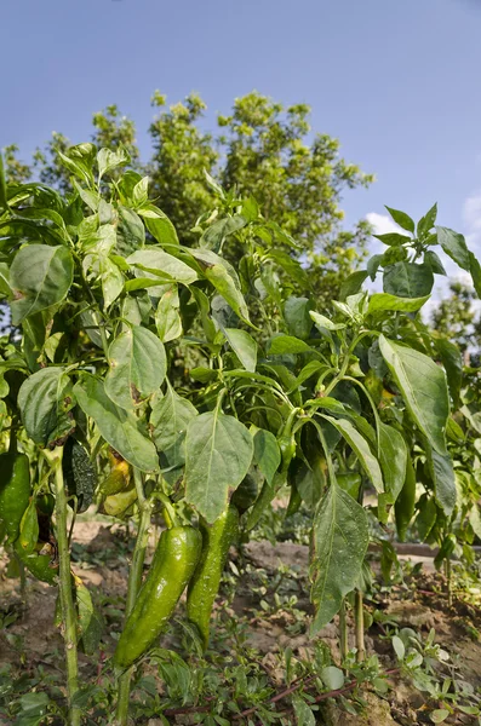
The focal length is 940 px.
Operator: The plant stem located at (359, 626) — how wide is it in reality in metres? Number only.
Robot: 0.010
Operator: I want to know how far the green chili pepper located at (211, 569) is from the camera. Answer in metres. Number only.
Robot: 0.799
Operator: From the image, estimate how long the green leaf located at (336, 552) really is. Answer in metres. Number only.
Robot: 0.114
